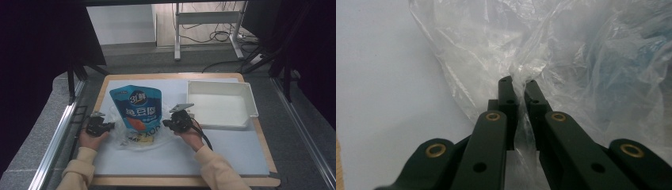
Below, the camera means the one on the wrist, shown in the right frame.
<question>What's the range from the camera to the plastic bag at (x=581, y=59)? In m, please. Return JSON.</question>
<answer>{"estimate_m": 0.124}</answer>
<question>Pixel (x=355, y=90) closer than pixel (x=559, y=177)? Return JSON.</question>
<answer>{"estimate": false}</answer>
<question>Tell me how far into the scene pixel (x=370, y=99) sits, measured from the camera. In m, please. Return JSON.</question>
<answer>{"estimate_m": 0.103}</answer>
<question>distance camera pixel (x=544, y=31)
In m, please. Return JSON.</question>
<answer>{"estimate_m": 0.128}</answer>
